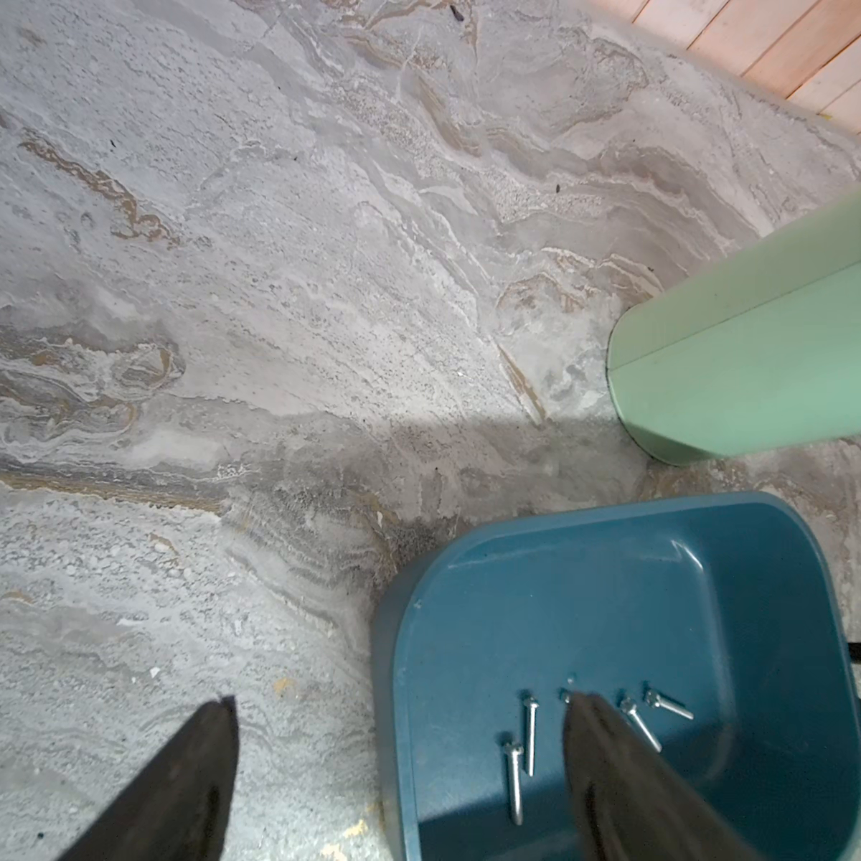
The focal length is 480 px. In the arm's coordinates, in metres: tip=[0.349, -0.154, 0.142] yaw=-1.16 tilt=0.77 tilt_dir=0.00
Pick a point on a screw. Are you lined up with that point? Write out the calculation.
Screw: at (530, 701)
Spot straight below the gripper: (296, 625)
Gap right in the picture: about 0.114 m
Gap up in the picture: about -0.038 m
Picture right, in the arm's axes = (cos(yaw), sin(yaw)) = (cos(-1.16), sin(-1.16)) = (0.399, -0.917)
Picture up, in the arm's axes = (-sin(yaw), cos(yaw)) = (0.917, 0.399)
Move = gap right * picture right + gap up * picture up = 0.114 * (0.399, -0.917) + (-0.038) * (0.917, 0.399) = (0.011, -0.120) m
Goal = tip + move = (0.349, -0.154) + (0.011, -0.120) = (0.360, -0.274) m
Distance to move = sqrt(0.011^2 + (-0.120)^2) = 0.121 m
Lined up (within 0.02 m)? 0.121 >= 0.02, so no
